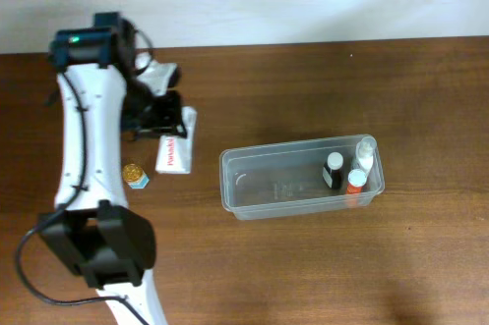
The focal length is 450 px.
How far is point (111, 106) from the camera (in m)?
0.547
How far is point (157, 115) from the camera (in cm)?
70.6
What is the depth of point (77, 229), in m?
0.551
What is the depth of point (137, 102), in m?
0.663
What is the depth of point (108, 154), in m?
0.523
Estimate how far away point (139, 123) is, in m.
0.701
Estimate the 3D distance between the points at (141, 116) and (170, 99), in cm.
5.7
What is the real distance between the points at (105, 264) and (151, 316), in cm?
11.9
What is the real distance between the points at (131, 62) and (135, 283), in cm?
29.2
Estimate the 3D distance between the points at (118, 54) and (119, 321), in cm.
34.9
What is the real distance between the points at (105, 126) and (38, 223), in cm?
13.0
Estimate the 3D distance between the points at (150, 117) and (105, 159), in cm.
19.6
